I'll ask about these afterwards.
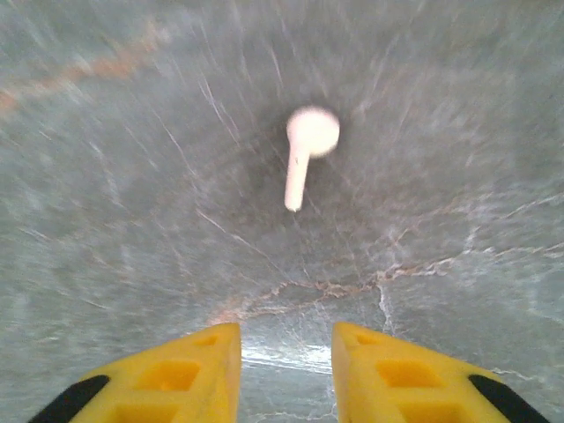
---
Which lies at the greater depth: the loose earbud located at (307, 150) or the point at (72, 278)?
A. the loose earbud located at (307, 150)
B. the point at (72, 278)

B.

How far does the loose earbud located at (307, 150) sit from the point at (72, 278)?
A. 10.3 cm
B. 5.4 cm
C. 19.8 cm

A.

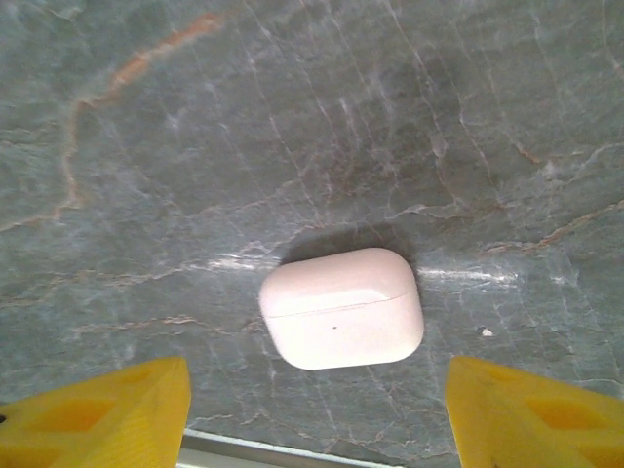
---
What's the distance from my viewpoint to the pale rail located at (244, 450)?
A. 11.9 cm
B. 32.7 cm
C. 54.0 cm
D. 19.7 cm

D.

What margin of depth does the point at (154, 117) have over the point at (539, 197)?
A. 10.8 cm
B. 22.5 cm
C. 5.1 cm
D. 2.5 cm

D.

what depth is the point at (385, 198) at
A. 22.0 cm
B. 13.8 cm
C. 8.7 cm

B.

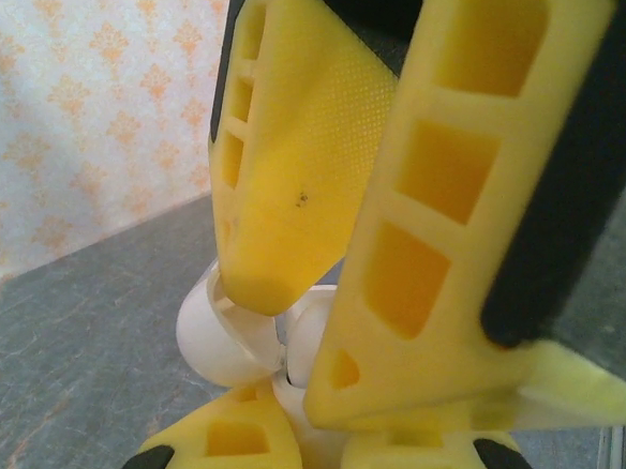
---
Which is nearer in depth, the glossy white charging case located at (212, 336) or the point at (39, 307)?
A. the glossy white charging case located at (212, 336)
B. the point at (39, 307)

A.

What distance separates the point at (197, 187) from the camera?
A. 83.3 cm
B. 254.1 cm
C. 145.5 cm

A.

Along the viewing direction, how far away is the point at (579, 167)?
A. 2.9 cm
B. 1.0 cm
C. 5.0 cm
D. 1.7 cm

A.

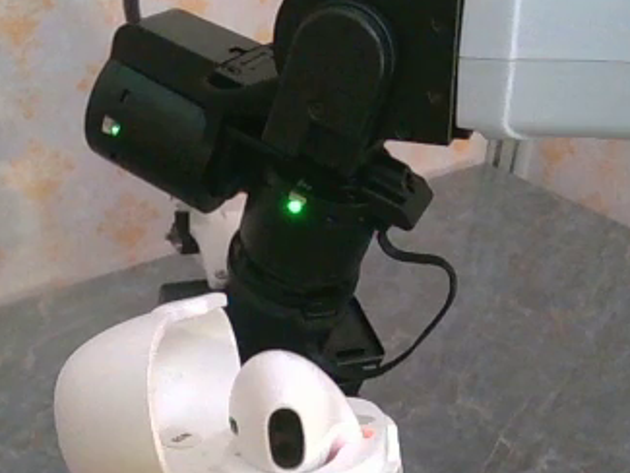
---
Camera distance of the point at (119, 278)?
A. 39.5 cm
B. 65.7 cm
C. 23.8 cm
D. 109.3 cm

B.

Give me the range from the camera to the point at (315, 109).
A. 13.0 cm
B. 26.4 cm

B.

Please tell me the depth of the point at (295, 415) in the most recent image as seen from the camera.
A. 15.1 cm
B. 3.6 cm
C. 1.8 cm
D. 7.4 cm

D.

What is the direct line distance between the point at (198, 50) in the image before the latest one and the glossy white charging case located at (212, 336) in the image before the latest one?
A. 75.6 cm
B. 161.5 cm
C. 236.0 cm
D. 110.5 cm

A.

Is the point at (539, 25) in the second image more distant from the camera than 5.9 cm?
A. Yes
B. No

A.

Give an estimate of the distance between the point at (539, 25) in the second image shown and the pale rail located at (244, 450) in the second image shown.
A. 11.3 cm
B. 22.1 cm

B.

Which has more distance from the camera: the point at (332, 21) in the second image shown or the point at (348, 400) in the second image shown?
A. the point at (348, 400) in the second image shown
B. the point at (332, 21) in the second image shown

A.

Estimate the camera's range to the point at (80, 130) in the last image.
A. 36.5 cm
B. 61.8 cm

B.

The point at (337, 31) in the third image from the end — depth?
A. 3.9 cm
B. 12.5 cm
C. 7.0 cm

B.

